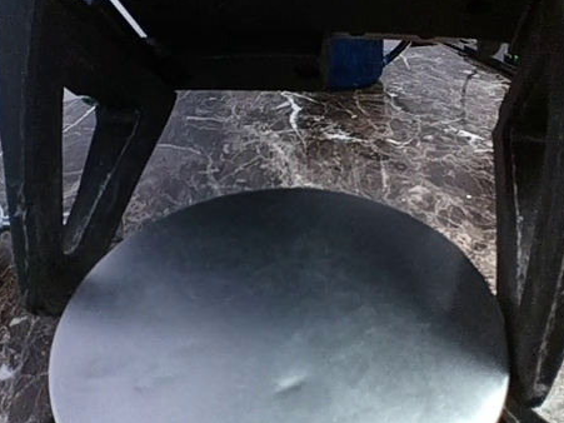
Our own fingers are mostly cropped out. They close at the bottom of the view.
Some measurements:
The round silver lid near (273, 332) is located 3.9 centimetres from the end effector's fingertips.
